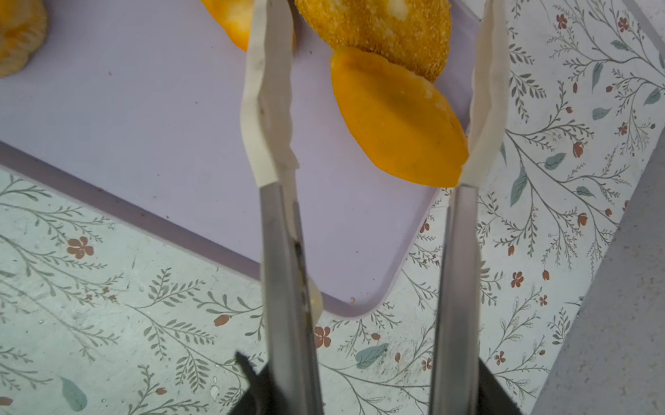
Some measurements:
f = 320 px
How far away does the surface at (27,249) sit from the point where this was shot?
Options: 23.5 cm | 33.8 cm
23.5 cm
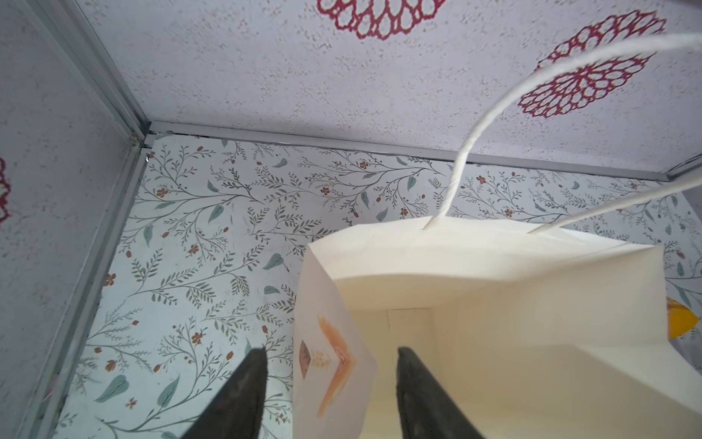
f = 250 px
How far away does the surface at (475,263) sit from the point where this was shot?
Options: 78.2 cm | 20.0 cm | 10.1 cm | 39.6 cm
20.0 cm
